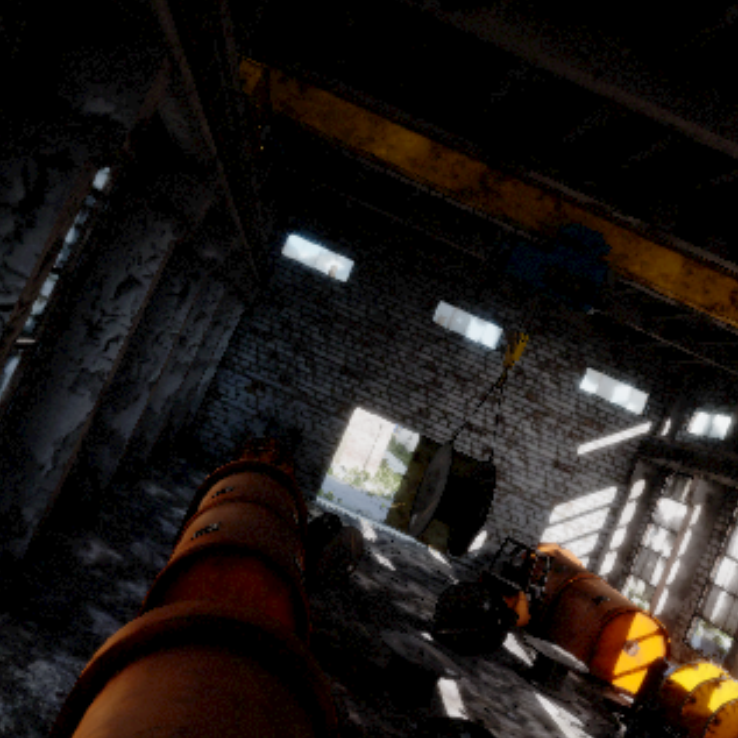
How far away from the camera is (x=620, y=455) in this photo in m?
29.9

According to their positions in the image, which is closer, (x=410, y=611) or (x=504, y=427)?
(x=410, y=611)

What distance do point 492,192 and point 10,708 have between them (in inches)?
375

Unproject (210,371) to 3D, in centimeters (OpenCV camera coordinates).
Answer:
(-593, -1, 2765)

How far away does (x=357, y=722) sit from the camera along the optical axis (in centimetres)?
1175

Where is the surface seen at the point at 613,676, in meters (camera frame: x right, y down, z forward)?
(6.52, 8.13, 21.06)

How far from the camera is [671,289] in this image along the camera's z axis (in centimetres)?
1238

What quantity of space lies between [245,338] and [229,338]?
707 mm

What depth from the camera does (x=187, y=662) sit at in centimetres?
610

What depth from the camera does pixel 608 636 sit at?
2099cm

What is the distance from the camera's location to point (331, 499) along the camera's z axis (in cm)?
3309

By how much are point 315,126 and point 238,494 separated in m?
6.27

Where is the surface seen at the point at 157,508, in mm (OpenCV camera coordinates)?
(-5059, 3253, 17878)

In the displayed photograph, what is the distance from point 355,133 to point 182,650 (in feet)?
27.1

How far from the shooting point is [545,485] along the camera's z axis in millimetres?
29626

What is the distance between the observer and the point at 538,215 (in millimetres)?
12102

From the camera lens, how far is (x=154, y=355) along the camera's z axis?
14.5m

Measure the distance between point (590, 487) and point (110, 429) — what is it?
20826mm

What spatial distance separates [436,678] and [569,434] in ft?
58.0
